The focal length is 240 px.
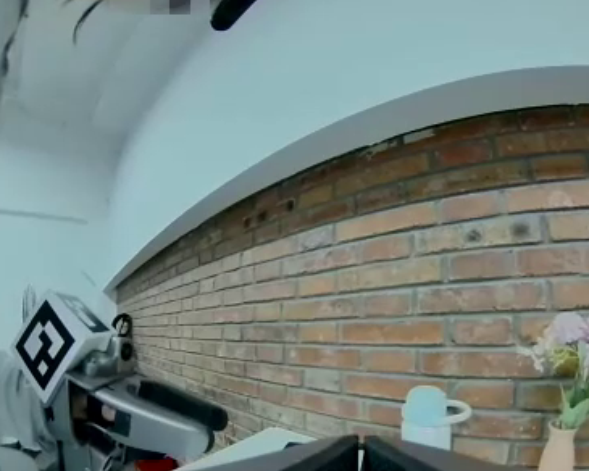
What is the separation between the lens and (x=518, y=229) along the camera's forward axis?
309mm

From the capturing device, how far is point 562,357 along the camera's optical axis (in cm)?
14.4

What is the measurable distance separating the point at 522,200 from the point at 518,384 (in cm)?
32.6

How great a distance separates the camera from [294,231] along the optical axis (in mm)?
668

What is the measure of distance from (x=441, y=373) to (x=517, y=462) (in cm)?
22.8

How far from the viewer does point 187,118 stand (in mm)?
1096

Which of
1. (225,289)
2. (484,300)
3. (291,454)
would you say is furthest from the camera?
(225,289)

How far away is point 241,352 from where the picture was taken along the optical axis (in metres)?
0.726

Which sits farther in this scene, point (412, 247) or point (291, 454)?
point (412, 247)

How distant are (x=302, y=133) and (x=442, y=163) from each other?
289 millimetres

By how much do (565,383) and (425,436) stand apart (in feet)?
0.848

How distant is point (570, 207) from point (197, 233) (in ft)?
3.896

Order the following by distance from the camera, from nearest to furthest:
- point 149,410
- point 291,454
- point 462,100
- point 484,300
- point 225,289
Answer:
1. point 291,454
2. point 149,410
3. point 484,300
4. point 462,100
5. point 225,289

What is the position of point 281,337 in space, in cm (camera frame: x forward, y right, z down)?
(61.8, -4.3, 26.5)

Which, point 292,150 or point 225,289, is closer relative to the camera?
point 292,150

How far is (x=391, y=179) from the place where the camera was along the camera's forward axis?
0.508 meters

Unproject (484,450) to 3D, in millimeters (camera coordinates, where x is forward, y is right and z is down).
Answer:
(224, 315, 364)

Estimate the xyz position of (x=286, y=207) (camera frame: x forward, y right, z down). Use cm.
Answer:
(71.3, -2.3, -7.8)

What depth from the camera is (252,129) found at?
667mm

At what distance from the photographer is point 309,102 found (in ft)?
1.772

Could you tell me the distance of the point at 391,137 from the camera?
0.535 meters

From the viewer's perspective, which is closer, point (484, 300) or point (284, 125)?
point (484, 300)

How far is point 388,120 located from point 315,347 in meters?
0.511
